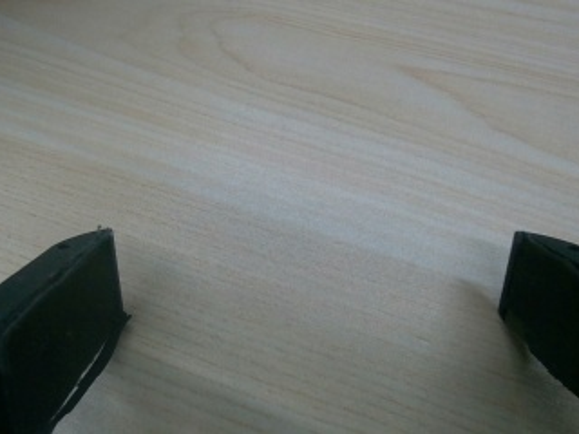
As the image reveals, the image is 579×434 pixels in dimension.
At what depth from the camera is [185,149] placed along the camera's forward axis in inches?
4.67

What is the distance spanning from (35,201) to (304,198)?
3.04 inches

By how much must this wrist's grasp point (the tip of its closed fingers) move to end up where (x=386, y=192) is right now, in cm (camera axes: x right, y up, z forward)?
(2.3, 1.3, 0.1)

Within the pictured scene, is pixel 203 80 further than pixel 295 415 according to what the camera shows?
Yes

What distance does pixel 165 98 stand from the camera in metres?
0.128

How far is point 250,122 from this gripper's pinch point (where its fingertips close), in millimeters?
42

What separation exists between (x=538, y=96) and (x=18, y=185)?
0.165 meters

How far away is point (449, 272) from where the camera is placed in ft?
0.338

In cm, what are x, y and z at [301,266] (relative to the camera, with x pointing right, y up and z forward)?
(0.3, -1.3, 10.3)

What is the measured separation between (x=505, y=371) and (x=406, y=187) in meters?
0.052

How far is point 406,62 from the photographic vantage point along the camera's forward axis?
5.43 inches

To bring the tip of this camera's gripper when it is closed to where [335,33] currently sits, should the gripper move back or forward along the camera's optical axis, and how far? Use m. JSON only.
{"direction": "forward", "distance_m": 0.032}

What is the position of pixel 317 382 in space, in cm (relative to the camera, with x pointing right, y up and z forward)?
(0.6, -3.8, 9.0)

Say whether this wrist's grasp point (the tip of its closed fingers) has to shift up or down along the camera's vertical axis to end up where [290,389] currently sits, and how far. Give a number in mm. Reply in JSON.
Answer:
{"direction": "down", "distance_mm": 33}

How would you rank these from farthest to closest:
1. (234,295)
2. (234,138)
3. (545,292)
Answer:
(234,138), (234,295), (545,292)

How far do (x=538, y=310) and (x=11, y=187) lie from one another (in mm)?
137

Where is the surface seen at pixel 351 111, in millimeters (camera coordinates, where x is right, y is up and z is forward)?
(20, 34, 127)

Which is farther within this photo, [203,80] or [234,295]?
[203,80]

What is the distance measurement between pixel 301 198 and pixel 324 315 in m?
0.034

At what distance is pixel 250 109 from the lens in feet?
0.415

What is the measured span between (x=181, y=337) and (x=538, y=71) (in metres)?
0.143

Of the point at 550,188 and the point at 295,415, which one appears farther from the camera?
the point at 550,188

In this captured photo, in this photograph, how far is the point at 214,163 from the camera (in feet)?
0.383

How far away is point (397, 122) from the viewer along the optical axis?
12.6 cm

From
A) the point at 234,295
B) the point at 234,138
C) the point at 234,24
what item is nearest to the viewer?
the point at 234,295

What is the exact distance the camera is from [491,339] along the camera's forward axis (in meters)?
0.096

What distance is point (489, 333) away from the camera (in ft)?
0.316
